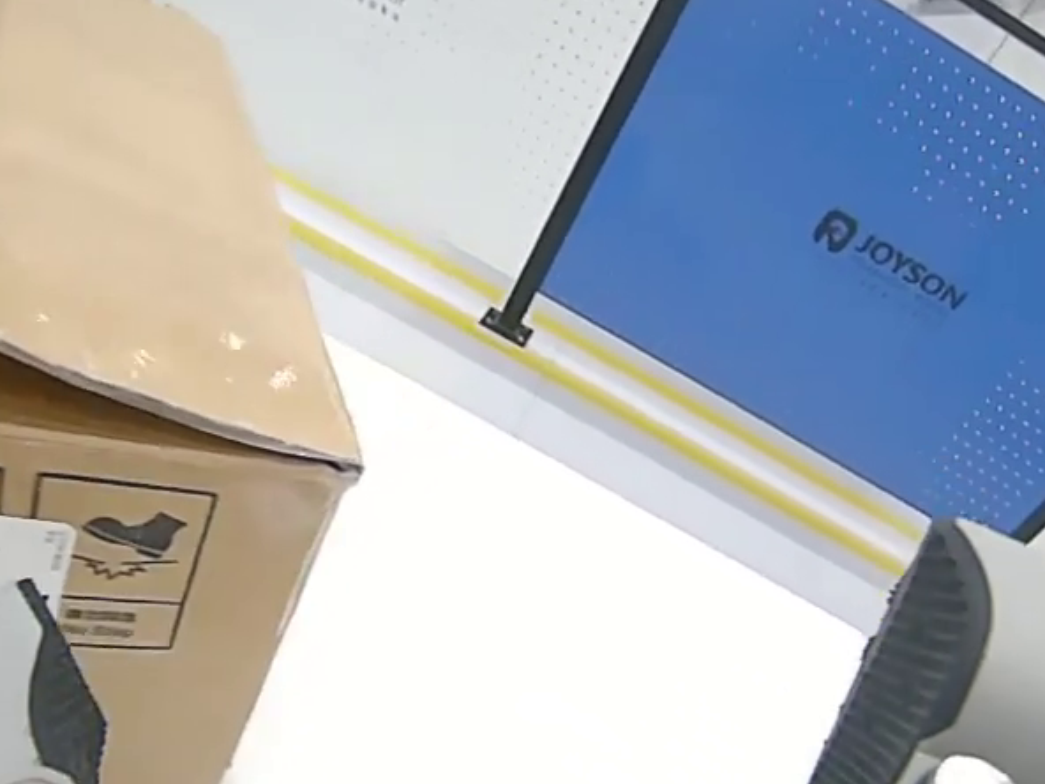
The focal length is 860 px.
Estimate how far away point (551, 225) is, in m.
2.19
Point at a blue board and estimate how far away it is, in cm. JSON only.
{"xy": [830, 216], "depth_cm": 201.6}
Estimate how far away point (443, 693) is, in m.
0.37
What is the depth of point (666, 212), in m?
2.12
